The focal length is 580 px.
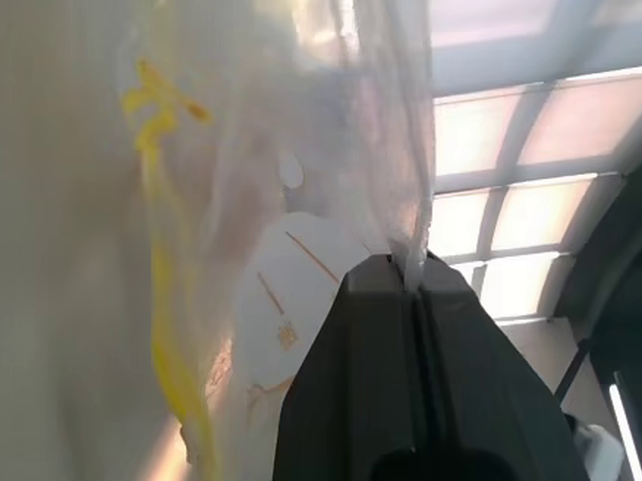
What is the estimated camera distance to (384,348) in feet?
0.23

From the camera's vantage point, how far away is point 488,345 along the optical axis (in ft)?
0.23

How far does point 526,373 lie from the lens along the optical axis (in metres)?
0.07

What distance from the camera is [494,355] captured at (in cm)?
6.8

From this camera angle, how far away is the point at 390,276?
88 mm

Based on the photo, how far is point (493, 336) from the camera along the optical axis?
7.1 centimetres

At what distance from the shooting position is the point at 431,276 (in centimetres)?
8.4

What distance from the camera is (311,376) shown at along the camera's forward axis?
0.237ft
